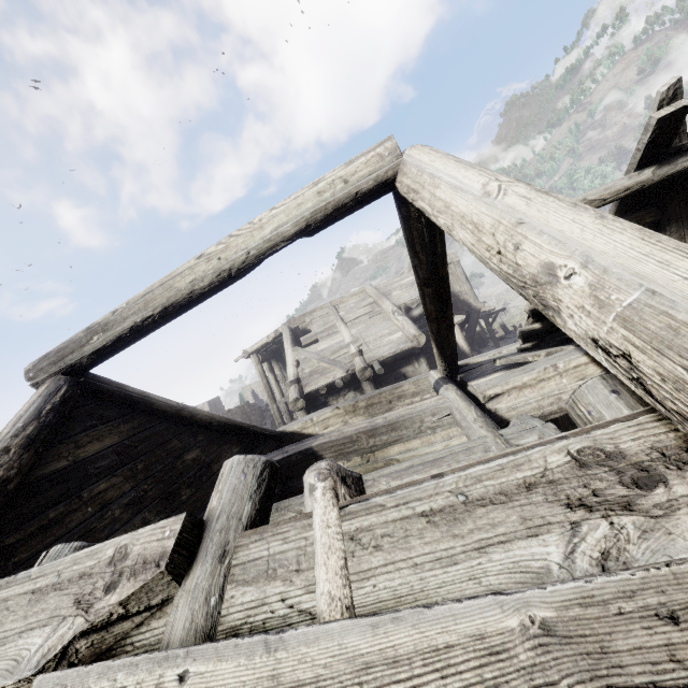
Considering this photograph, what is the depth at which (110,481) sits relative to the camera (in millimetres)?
4148

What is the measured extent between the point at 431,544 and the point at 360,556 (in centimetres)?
24

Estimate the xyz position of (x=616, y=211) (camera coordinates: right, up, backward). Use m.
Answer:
(3.53, 1.72, -4.46)

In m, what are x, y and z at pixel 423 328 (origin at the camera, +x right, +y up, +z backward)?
(3.97, 0.78, -17.27)

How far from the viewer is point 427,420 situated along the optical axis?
5.59 meters

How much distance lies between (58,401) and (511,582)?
467cm

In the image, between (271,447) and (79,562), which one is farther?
(271,447)

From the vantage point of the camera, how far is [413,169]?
2842mm

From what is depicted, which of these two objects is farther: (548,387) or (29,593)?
(548,387)

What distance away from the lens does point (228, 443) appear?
22.1ft

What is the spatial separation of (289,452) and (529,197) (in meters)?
5.47

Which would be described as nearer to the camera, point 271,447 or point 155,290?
point 155,290

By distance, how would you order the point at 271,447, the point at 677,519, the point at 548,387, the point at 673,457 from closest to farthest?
the point at 677,519 < the point at 673,457 < the point at 548,387 < the point at 271,447

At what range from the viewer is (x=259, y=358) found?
17.6 m

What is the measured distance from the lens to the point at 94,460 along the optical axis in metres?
4.08

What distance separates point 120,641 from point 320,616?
0.79 metres

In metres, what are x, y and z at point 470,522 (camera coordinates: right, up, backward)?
(0.41, -0.58, -1.12)

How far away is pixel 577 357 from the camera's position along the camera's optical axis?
5.25 metres

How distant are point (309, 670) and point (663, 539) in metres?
0.99

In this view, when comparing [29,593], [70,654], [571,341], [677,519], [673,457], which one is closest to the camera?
[677,519]

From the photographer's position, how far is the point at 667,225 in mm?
4539

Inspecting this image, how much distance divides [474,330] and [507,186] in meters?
16.7

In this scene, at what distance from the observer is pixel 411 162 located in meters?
2.92
